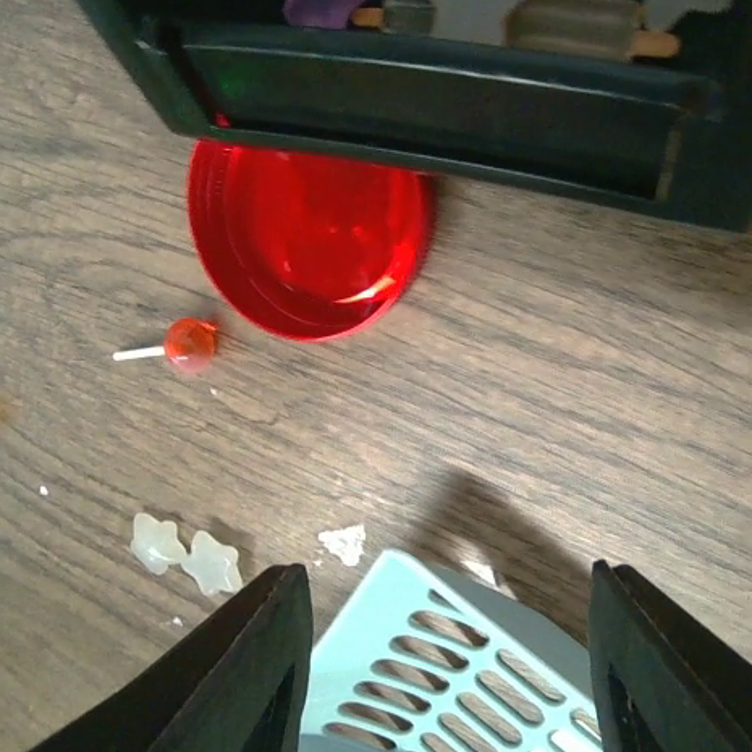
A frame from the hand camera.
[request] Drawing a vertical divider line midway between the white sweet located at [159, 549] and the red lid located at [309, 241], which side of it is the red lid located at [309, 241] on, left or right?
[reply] right
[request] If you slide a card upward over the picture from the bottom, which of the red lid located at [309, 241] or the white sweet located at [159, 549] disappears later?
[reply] the red lid
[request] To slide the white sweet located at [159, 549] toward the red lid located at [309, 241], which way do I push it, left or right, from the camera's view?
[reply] right
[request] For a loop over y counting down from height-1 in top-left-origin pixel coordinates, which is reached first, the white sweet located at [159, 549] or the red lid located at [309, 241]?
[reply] the white sweet
